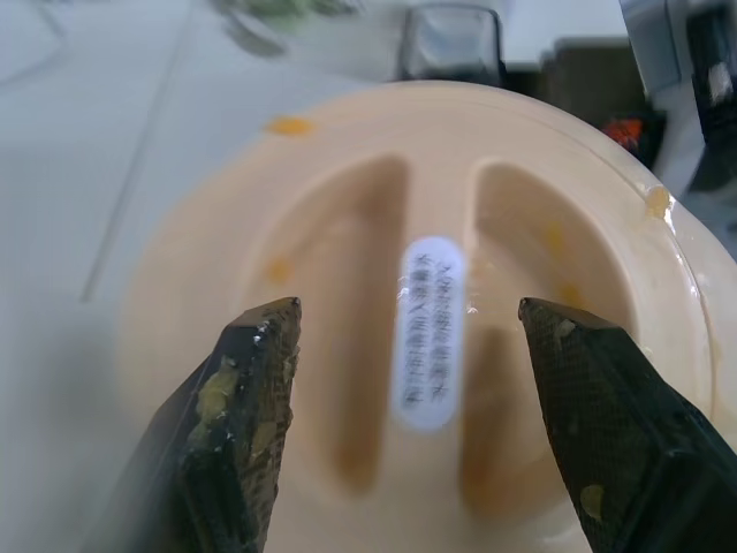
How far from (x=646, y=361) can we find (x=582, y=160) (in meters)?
0.07

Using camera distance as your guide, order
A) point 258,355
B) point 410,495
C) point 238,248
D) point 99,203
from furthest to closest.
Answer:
point 99,203
point 238,248
point 410,495
point 258,355

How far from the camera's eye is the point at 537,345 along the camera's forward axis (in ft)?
0.30

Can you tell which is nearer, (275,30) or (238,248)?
(238,248)

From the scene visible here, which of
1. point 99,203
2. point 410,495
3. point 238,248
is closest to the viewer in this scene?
point 410,495

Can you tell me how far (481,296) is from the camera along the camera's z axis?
117 millimetres

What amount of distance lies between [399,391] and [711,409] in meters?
0.07

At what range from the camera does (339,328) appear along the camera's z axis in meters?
0.12

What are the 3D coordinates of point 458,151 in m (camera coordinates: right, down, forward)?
(0.024, -0.033, 0.121)

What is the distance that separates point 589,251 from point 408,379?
5.7cm

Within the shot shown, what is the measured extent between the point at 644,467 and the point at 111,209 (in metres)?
0.34

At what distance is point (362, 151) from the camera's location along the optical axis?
122 mm

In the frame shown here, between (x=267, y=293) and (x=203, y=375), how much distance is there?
0.05 m

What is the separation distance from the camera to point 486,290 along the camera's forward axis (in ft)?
0.39

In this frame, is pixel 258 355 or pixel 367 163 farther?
pixel 367 163

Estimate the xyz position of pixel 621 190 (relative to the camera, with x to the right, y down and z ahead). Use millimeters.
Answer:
(67, -23, 119)

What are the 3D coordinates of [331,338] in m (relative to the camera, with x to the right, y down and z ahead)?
(-0.009, 0.016, 0.117)

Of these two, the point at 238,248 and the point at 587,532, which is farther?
the point at 238,248

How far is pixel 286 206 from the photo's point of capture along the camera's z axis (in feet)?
0.39

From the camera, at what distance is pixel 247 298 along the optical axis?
0.365ft

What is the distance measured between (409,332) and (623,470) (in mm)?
48

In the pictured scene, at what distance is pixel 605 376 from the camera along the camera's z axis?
0.226ft

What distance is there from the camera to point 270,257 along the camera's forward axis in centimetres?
11.5
